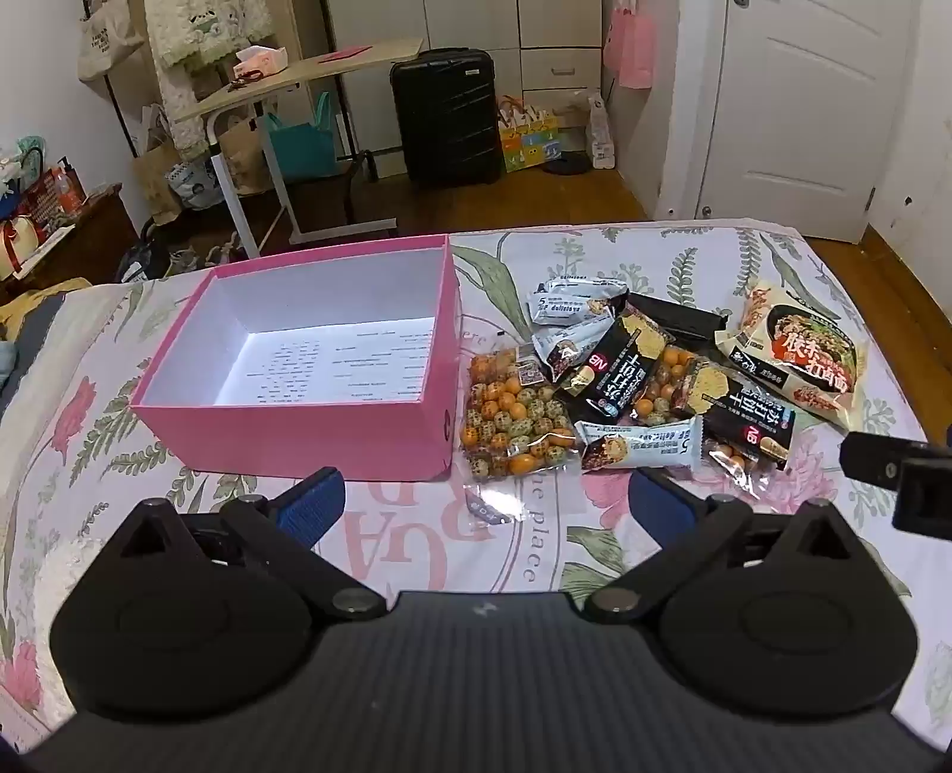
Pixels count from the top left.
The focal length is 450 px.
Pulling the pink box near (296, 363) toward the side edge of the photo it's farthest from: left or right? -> right
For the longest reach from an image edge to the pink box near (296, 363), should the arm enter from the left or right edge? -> right
